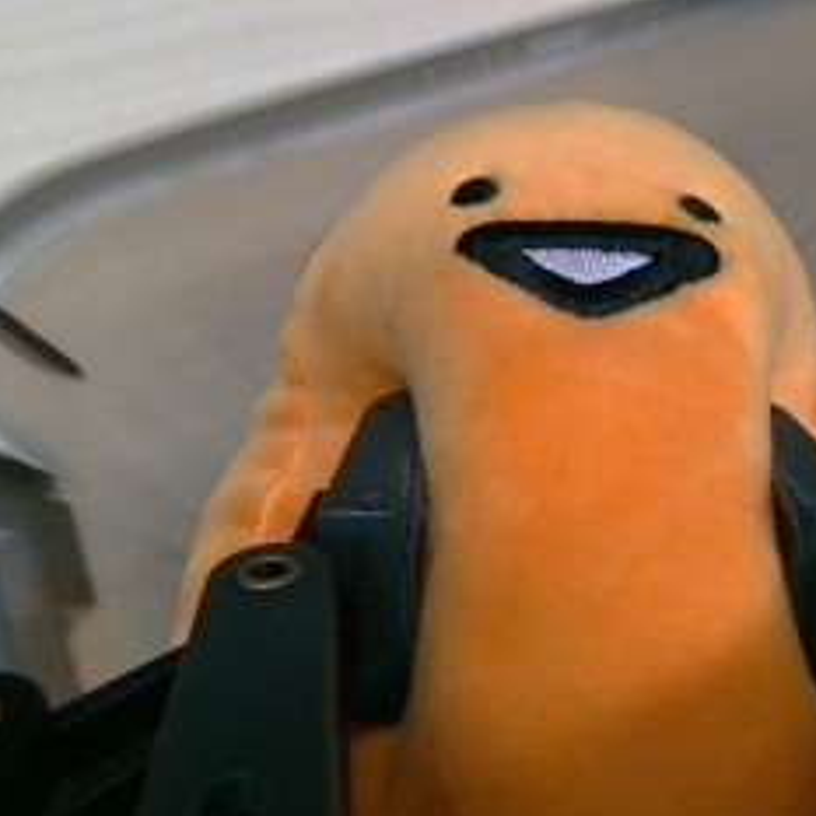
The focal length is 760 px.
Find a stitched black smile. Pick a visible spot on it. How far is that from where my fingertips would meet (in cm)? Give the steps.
Where the fingertips would meet: pixel (569, 464), depth ≈ 11.4 cm
Stitched black smile: pixel (593, 267), depth ≈ 9.1 cm
Forward = object depth − fingertip depth = 9.1 − 11.4 = -2.3 cm
Right of the fingertips ≈ 0.1 cm
Down from the fingertips ≈ -2.5 cm
Distance = √(forward² + right² + down²) = √((-2.3)² + 0.1² + (-2.5)²) = 3.4 cm
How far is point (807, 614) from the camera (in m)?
0.08
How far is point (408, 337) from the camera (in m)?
0.10
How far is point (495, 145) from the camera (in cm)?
10.4
